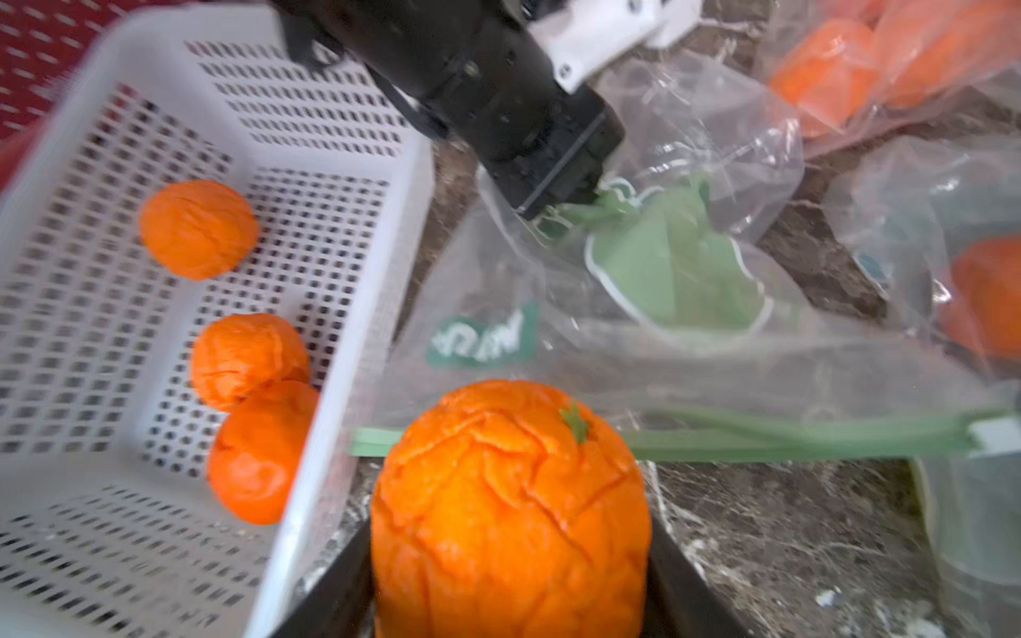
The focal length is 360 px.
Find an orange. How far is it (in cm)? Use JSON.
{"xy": [509, 509], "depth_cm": 6.4}
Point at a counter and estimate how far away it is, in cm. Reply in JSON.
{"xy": [802, 525], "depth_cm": 21.9}
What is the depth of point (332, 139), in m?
0.311
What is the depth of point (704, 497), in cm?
22.9
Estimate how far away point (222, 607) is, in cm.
18.5
